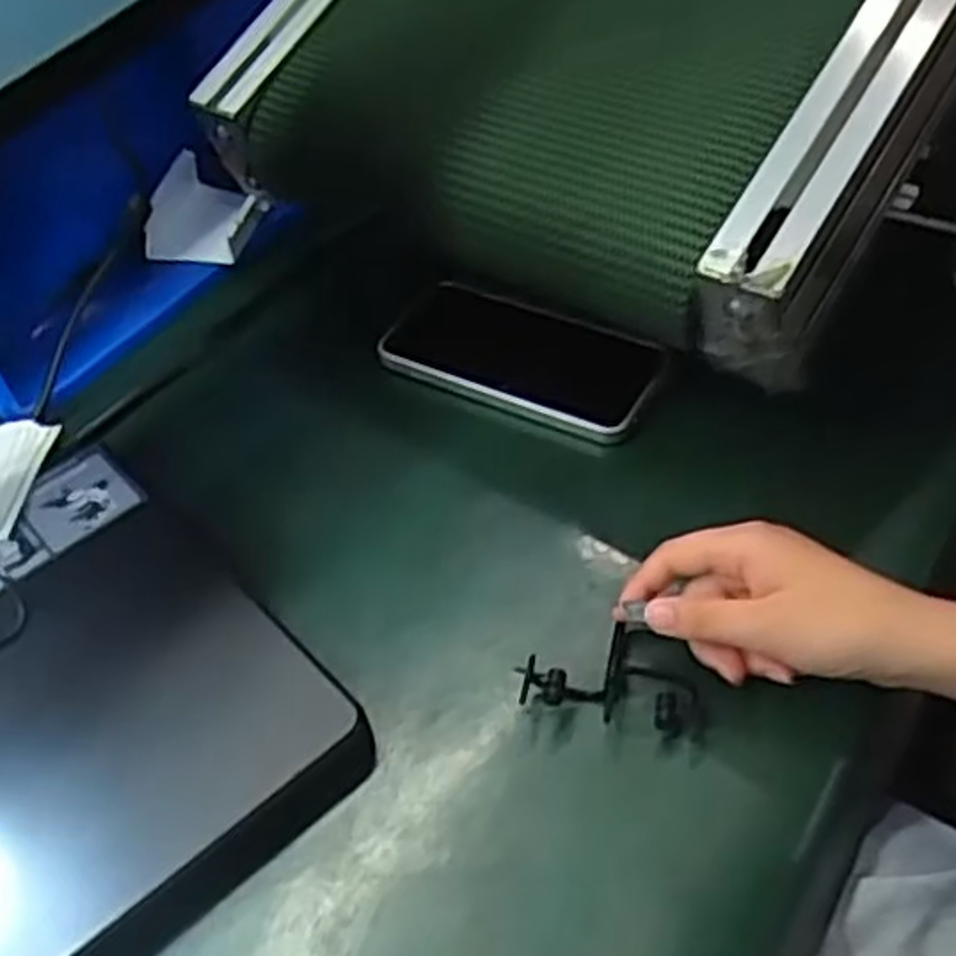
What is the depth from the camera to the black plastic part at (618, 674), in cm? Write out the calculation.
Opposite edges: (515, 668), (700, 711)
Real size across the line of sight ≈ 8.6 cm
Size in the image = √((700 − 515)² + (711 − 668)²) = 190 px
Focal length ≈ 1040 px
Depth = focal length × real size ÷ size in the image = 1040 × 8.6 ÷ 190 = 47.1 cm
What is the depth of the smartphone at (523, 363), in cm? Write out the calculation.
Opposite edges: (398, 318), (647, 401)
Real size across the line of sight ≈ 15.8 cm
Size in the image = √((647 − 398)² + (401 − 318)²) = 262 px
Depth = focal length × real size ÷ size in the image = 1040 × 15.8 ÷ 262 = 62.7 cm
